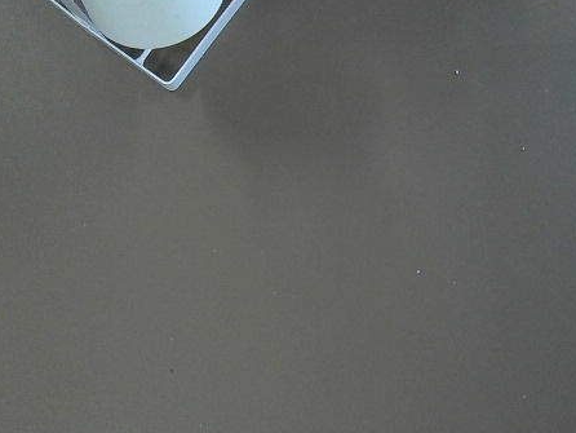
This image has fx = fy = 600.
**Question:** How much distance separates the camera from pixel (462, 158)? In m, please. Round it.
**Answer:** Depth: 0.39 m.

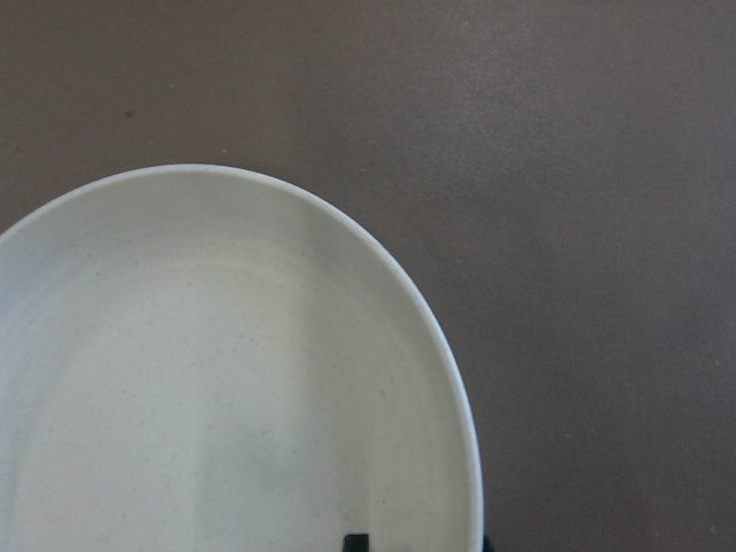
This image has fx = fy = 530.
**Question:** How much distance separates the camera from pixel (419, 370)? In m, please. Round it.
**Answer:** Depth: 0.15 m.

